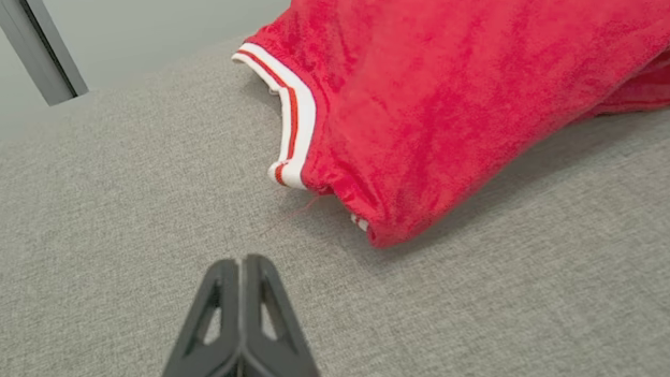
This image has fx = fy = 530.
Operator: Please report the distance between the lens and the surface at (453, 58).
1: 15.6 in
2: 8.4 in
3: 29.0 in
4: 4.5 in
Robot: 2
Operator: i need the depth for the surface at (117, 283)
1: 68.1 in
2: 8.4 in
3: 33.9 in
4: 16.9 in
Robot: 2
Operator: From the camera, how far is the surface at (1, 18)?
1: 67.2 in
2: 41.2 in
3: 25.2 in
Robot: 3
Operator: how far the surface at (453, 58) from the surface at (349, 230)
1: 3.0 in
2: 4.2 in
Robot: 1
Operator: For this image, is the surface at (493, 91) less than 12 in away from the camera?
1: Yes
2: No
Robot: 1
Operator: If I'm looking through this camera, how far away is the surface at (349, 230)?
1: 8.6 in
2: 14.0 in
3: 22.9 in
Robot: 1
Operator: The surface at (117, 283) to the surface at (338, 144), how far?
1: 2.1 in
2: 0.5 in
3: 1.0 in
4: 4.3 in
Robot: 4
